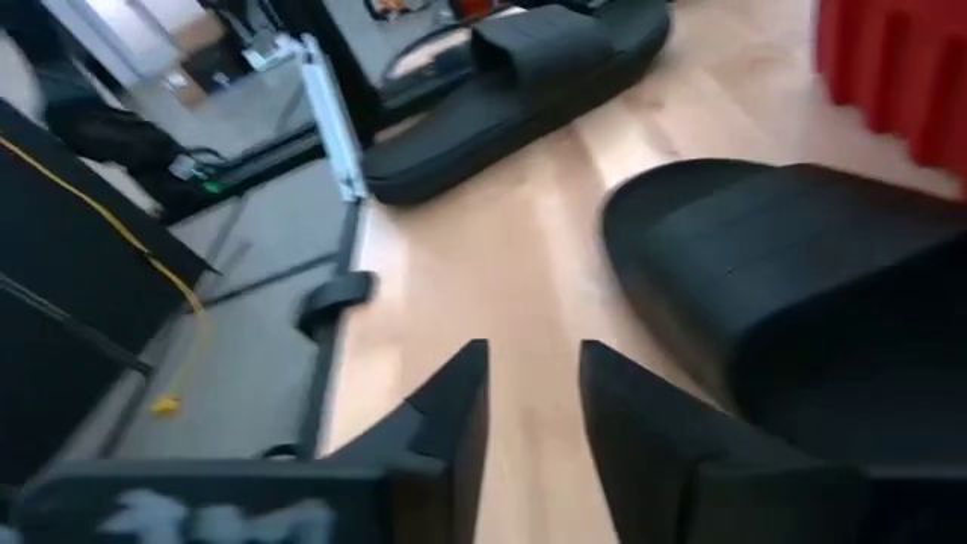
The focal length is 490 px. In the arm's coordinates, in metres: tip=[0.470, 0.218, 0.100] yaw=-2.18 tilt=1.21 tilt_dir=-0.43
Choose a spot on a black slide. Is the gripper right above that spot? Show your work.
Black slide: pixel (559, 58)
Spot straight below the gripper: (640, 521)
Offset right in the image ≈ 0.021 m, ignoring height (the point only appears left of the landing spot because of the viewpoint)
Offset up in the image ≈ 0.283 m
Image right, in the arm's axes = (cos(yaw), sin(yaw)) = (cos(-2.18), sin(-2.18)) = (-0.572, -0.820)
Image up, in the arm's axes = (-sin(yaw), cos(yaw)) = (0.820, -0.572)
Move = offset right · image right + offset up · image up = 0.021 · (-0.572, -0.820) + 0.283 · (0.820, -0.572) = (0.220, -0.179) m
Target = tip + move = (0.470, 0.218) + (0.220, -0.179) = (0.690, 0.039) m
Length of the move = √(0.220² + (-0.179)²) = 0.284 m
Lined up (within 0.02 m)? 0.284 ≥ 0.02, so no
